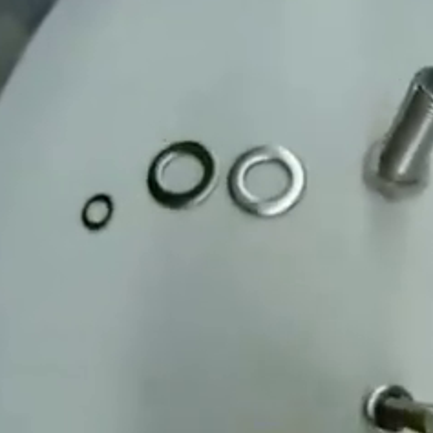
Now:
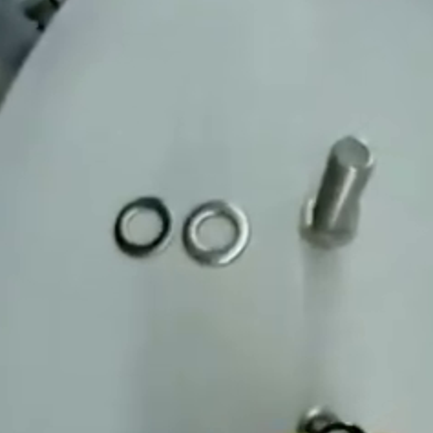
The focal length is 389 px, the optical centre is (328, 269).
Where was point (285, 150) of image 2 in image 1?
[340, 96]
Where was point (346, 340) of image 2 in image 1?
[414, 303]
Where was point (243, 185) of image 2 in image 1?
[295, 130]
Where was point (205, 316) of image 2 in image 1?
[253, 274]
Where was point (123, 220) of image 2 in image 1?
[158, 166]
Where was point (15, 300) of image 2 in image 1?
[29, 260]
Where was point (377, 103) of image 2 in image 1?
out of view
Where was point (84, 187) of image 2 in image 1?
[112, 134]
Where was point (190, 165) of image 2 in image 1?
[235, 109]
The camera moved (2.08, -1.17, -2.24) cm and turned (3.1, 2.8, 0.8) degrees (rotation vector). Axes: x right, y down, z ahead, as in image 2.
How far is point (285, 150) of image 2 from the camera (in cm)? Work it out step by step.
Same point in image 1: (340, 96)
Lens distortion: too large to triangulate
Depth ≈ 22.0 cm
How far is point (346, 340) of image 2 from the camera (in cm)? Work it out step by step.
Same point in image 1: (414, 303)
Lens distortion: small
Corrected for the turn = (414, 303) rotated by (-3.1, -2.8, -0.8) degrees = (395, 323)
Disparity in x = 395 - 346 = 49 px
Pixels from centre = 395 - 328 = 67 px
Depth = (focal length * move right - pixels from centre * move ahead) / disparity = (389 * 2.08 - 67 * (-2.24)) / 49 = (809.12 - (-150.08)) / 49 = 959.2 / 49 = 19.6 cm
